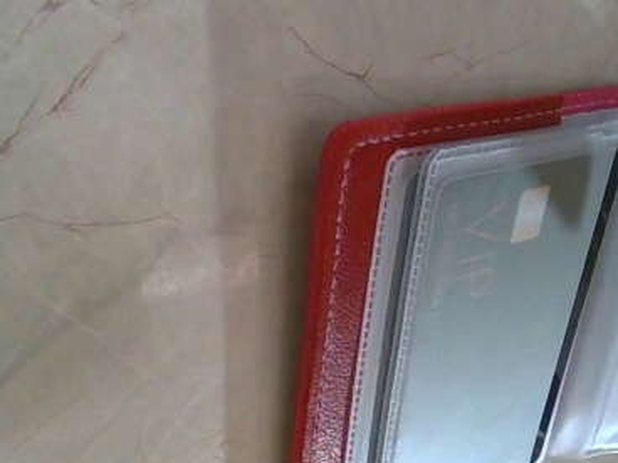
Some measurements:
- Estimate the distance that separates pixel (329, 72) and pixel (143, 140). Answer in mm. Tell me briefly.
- Just about 32 millimetres.
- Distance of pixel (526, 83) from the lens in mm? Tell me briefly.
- The camera is 131 millimetres from pixel (526, 83).
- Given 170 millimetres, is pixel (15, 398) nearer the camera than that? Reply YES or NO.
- YES
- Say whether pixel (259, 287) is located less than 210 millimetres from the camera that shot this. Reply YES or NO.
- YES
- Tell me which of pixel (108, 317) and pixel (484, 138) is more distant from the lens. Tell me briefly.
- Pixel (484, 138) is further.
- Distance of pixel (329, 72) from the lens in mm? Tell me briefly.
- I'd say 105 millimetres.
